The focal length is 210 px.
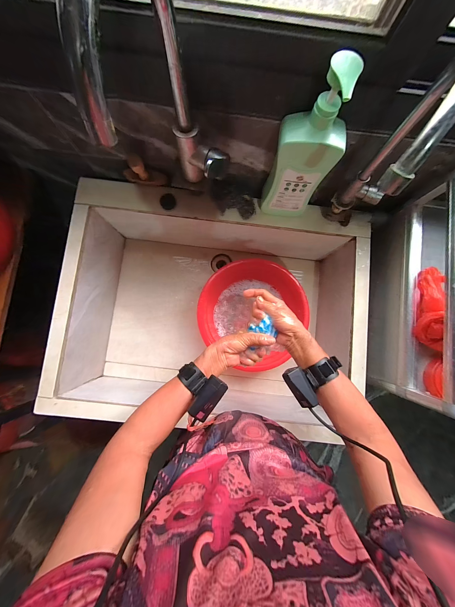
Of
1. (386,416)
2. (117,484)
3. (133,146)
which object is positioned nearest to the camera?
(117,484)

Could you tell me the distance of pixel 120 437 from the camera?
0.31m

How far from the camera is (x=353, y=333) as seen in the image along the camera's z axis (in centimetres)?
51.4

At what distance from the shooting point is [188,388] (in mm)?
361

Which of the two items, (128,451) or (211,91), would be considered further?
(211,91)

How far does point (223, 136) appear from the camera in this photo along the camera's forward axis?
40.6 cm

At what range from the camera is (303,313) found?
60.9 cm

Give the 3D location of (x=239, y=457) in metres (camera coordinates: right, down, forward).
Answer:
(0.018, 0.228, 0.316)

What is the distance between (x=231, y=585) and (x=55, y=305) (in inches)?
21.85

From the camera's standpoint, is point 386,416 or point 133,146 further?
point 386,416

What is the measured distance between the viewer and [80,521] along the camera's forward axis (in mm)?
214

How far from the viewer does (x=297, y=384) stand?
372mm

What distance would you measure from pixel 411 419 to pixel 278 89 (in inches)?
80.93

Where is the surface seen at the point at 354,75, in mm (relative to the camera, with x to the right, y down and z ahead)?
(153, -273, 255)

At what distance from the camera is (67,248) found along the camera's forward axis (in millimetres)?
499

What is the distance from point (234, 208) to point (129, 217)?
280 millimetres

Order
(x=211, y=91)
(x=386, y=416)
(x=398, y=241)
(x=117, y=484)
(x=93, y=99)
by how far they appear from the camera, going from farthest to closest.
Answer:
1. (x=386, y=416)
2. (x=398, y=241)
3. (x=211, y=91)
4. (x=117, y=484)
5. (x=93, y=99)

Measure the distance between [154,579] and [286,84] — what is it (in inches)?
23.08

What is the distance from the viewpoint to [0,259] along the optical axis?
1.567 ft

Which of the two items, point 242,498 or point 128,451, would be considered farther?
point 128,451

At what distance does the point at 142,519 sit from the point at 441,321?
0.54 meters

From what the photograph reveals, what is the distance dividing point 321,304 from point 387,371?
249 mm

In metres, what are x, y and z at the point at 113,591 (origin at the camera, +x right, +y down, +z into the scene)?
(-0.090, 0.226, 0.167)
